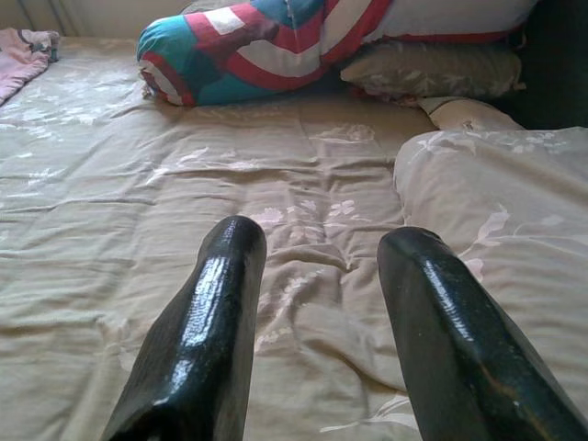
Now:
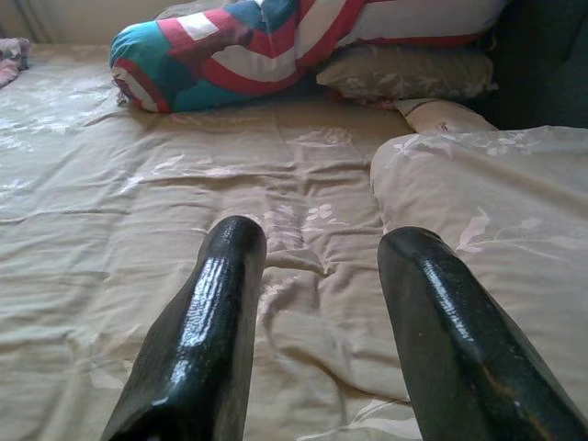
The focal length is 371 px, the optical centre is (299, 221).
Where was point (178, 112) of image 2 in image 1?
[202, 106]
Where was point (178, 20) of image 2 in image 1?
[205, 15]
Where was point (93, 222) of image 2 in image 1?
[120, 211]
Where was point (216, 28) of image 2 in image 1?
[242, 23]
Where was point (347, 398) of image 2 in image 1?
[370, 392]
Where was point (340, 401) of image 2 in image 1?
[363, 395]
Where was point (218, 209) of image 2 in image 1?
[241, 202]
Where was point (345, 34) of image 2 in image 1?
[371, 30]
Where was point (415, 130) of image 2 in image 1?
[439, 128]
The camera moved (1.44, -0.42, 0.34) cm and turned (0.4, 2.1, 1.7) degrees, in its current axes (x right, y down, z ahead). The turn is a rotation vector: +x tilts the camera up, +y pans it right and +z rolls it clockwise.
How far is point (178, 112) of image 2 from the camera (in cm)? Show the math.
Match in image 1: (202, 106)
Lens distortion: small
Corrected for the turn = (202, 106) rotated by (-0.4, -2.1, -1.7) degrees = (184, 111)
Parallax in x = 184 - 178 = 6 px, too small to triangulate
Depth: about 85.2 cm
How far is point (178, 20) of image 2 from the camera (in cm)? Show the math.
Match in image 1: (205, 15)
Lens distortion: small
Corrected for the turn = (205, 15) rotated by (-0.4, -2.1, -1.7) degrees = (185, 19)
Parallax in x = 185 - 178 = 7 px, too small to triangulate
Depth: about 80.6 cm
